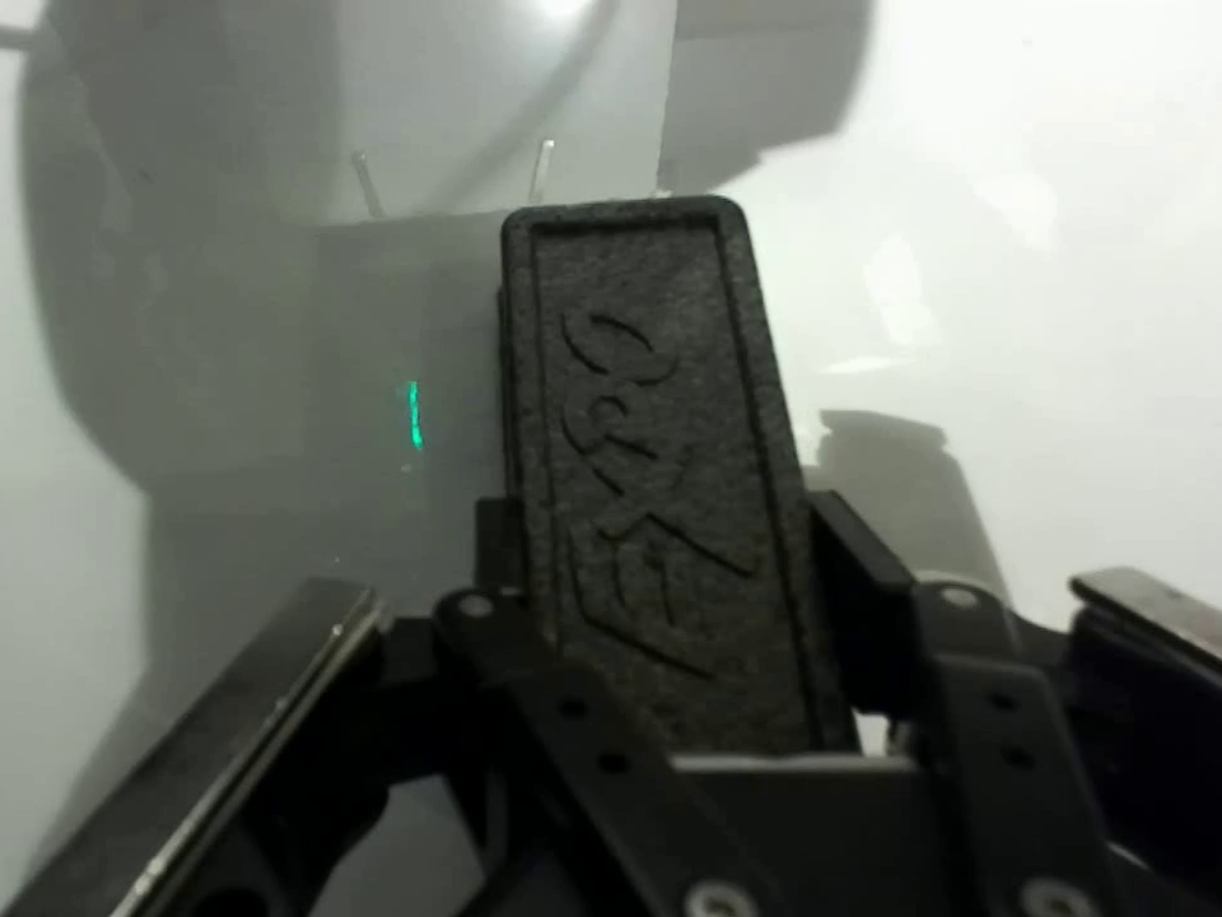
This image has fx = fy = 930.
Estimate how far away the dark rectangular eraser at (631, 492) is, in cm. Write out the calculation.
Physical size ≈ 5.0 cm
Opposite edges: (520, 516), (797, 457)
Apparent size = √((797 − 520)² + (516 − 457)²) = 283 px
Depth = focal length × physical size / apparent size = 930 × 5.0 / 283 = 16.4 cm
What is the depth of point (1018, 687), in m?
0.099
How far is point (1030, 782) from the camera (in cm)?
8.4
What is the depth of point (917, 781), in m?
0.094
